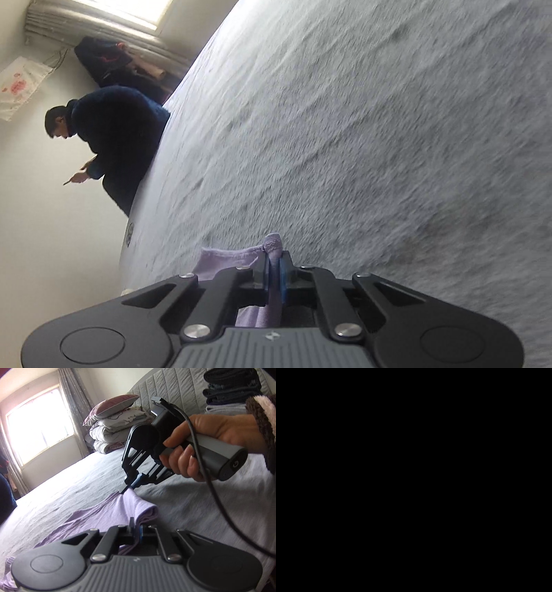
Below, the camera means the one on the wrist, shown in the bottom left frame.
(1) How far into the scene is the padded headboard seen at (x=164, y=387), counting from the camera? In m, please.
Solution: 0.858m
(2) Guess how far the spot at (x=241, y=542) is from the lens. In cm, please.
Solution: 10.2cm
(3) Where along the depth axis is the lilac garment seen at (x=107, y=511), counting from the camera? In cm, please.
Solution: 23.8cm
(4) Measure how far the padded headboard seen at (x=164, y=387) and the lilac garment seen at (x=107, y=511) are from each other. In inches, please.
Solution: 46.1in
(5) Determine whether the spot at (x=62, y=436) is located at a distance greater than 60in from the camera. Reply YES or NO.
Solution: YES
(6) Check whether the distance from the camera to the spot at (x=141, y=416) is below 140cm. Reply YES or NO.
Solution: YES
